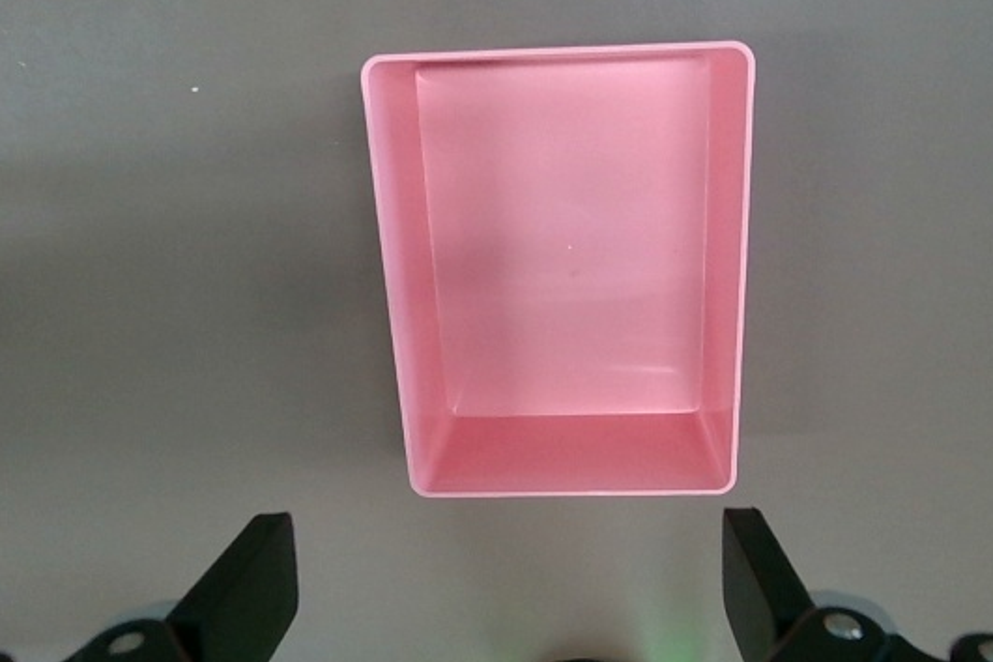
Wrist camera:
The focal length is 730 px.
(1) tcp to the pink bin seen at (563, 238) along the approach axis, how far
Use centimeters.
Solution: Moving straight along its axis, the tool tip reaches the level of the pink bin seen at (563, 238) after 41.9 cm.
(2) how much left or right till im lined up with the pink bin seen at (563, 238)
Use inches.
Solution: Lining my fingers up with the pink bin seen at (563, 238) takes a sideways move of 0.8 in to the right.
